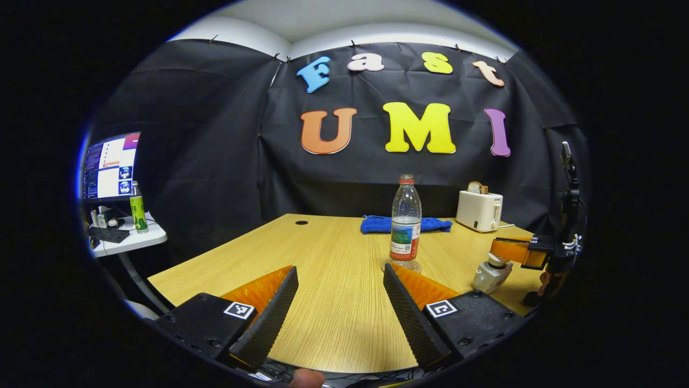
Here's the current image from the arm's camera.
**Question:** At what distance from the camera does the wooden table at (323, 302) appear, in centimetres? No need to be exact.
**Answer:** 22 cm

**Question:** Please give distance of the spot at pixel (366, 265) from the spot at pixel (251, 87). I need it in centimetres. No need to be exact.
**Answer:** 110 cm

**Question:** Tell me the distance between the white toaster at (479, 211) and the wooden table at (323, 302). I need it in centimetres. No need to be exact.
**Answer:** 59 cm

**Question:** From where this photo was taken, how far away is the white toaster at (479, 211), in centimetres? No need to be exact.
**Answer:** 47 cm

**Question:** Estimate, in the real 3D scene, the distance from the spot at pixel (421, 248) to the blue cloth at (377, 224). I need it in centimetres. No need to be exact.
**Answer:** 19 cm

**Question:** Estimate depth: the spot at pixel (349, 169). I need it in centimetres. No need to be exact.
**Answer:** 74 cm

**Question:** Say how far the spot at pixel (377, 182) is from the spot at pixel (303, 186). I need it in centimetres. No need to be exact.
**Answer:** 34 cm

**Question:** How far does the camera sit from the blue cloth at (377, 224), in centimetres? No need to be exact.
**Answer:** 57 cm

